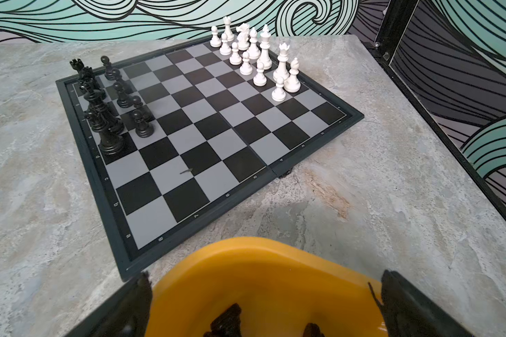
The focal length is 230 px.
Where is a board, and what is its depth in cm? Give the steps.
Location: (229, 140)
Opposite edges: (89, 181), (338, 98)
Span in the image = √((338 - 89)² + (181 - 98)²) = 262 px
True span ≈ 26.5 cm
Distance = focal length · true span / span in the image = 230 · 26.5 / 262 = 23.3 cm
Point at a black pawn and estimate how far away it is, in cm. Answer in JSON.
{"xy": [109, 68], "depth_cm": 29.4}
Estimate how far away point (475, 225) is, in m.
0.201
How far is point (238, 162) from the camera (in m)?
0.215
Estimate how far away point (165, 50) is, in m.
0.331
